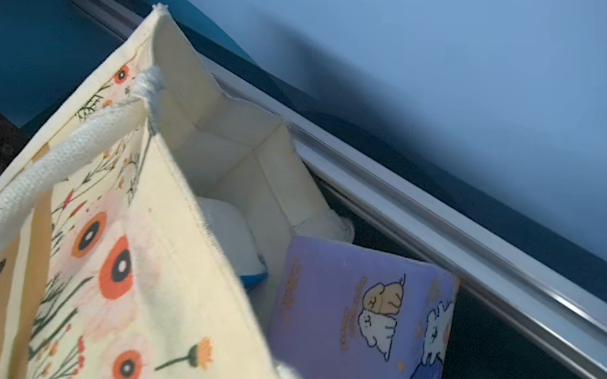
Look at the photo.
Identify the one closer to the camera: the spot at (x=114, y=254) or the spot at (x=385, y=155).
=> the spot at (x=114, y=254)
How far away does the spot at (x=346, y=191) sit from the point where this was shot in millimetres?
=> 337 millimeters
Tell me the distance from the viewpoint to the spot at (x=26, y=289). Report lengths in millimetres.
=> 255 millimeters
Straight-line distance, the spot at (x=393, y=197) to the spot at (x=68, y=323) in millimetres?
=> 209 millimeters
